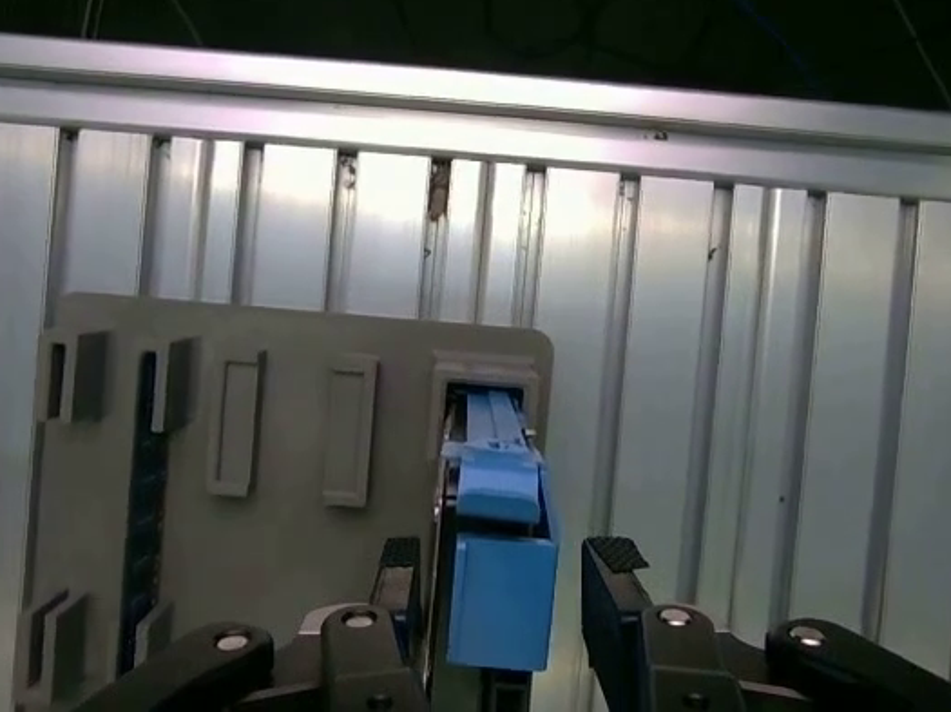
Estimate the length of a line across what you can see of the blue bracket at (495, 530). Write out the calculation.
Actual span ≈ 2.1 cm
Edges: (456, 531), (556, 529)
Apparent span = √((556 − 456)² + (531 − 529)²) = 100 px
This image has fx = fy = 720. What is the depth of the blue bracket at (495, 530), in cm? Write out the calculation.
Distance = focal length × actual span ÷ apparent span = 720 × 2.1 ÷ 100 = 15.1 cm
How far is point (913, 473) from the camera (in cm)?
30.6
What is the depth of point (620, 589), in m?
0.130
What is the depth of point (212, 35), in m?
1.140
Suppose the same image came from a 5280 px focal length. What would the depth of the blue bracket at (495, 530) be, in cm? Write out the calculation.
Distance = focal length × actual span ÷ apparent span = 5280 × 2.1 ÷ 100 = 110.9 cm
